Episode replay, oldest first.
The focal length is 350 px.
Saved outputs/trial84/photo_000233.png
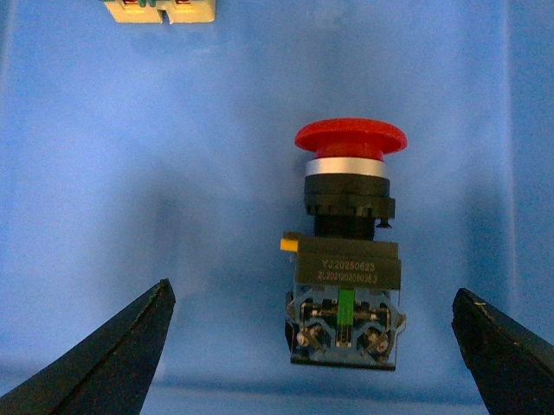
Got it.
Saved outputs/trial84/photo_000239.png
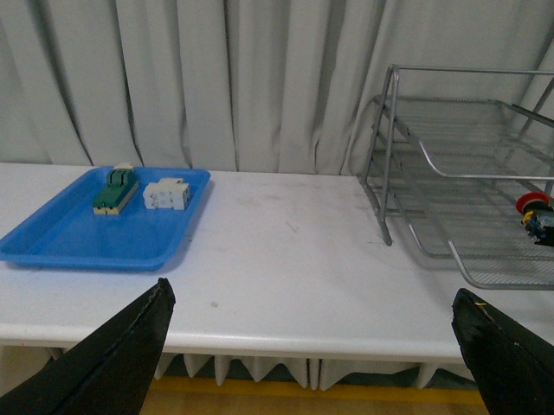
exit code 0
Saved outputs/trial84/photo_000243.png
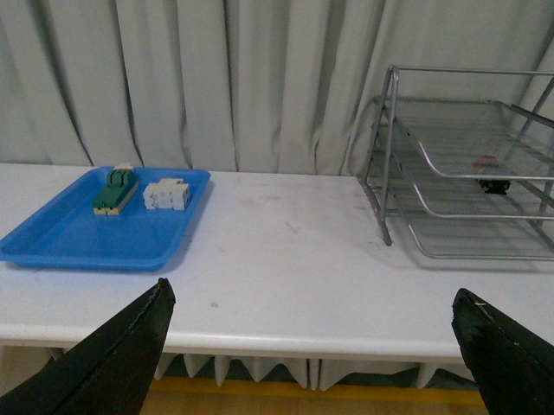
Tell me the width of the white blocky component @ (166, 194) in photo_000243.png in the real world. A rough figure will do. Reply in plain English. That'd be about 9 cm.
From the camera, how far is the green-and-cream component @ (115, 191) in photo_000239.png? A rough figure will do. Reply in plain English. Maybe 66 cm.
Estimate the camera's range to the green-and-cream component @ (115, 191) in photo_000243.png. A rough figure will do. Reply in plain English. 66 cm, roughly.
